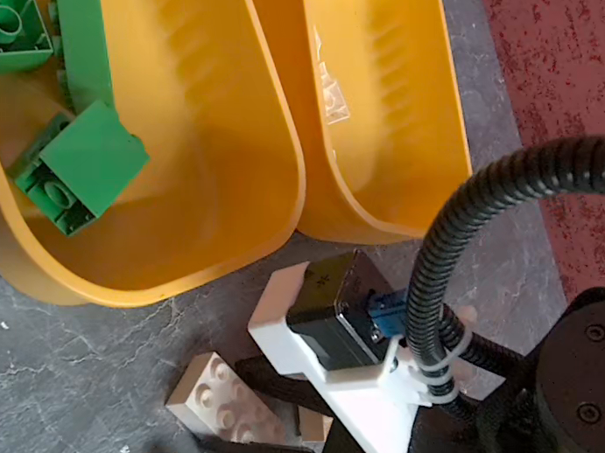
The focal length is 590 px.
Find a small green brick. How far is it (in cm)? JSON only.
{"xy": [79, 165], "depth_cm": 23.4}
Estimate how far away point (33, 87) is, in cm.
28.7
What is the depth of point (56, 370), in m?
0.272
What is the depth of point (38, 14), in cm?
27.0
